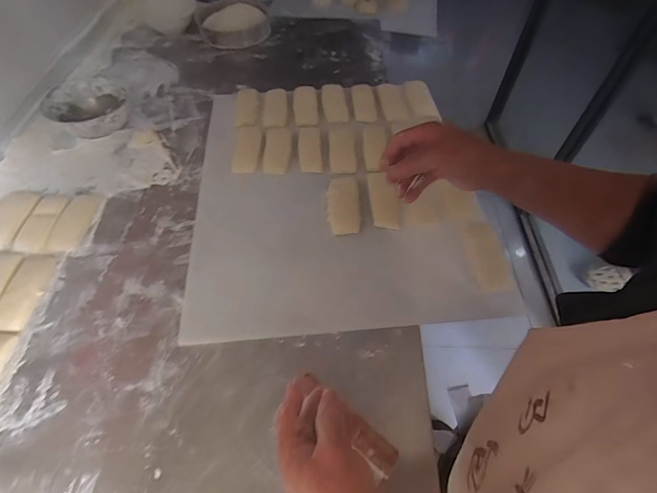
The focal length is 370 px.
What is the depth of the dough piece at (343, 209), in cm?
64.8
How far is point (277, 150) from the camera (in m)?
0.726
